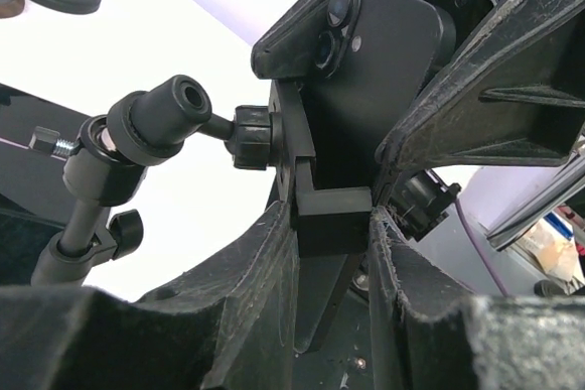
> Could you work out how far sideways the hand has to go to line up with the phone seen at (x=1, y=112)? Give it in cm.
Left 31.6 cm
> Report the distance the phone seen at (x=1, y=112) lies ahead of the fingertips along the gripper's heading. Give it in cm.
Approx. 20.2 cm
